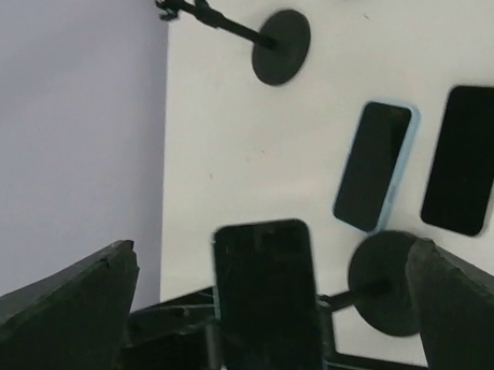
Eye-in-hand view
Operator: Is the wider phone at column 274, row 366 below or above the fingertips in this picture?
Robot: below
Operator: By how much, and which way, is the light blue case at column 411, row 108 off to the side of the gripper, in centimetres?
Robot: right by 14.9 cm
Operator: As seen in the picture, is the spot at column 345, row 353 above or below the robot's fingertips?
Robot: below
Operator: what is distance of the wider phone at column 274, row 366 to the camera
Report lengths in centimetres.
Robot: 31.6 cm
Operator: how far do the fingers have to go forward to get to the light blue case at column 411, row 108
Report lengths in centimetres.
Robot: 31.5 cm
